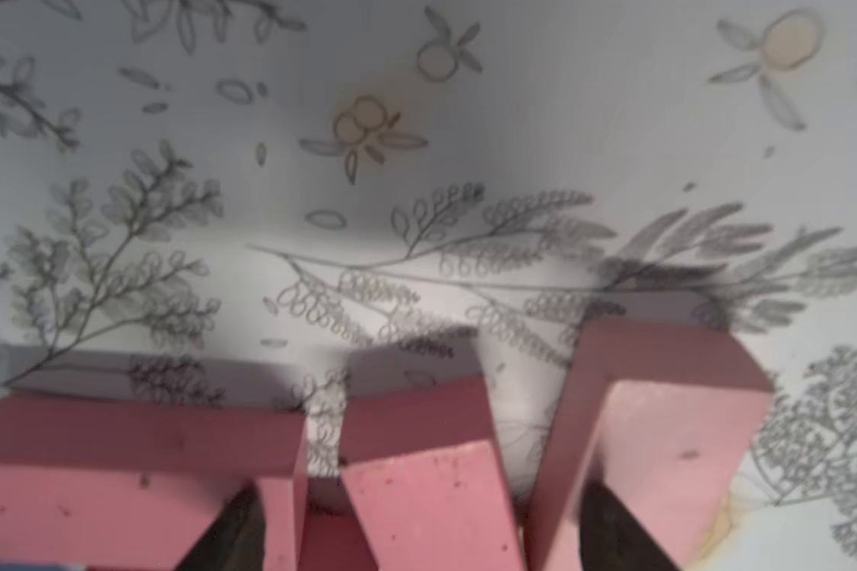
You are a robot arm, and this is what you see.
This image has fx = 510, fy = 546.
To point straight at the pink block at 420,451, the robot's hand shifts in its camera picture up.
